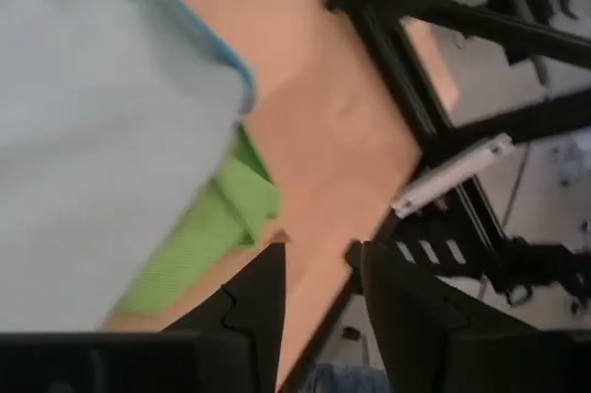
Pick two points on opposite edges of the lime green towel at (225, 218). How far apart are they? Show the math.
Physical span ≈ 12.9 cm
Edges: (161, 311), (263, 164)
Apparent span = √((263 - 161)² + (311 - 164)²) = 179 px
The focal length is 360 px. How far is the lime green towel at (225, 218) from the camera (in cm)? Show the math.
Distance from the camera = focal length × physical span / apparent span = 360 × 12.9 / 179 = 25.9 cm
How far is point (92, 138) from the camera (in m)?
0.193
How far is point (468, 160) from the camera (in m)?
0.415
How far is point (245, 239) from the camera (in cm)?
26.3
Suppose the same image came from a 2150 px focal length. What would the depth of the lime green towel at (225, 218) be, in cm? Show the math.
Distance from the camera = focal length × physical span / apparent span = 2150 × 12.9 / 179 = 154.9 cm
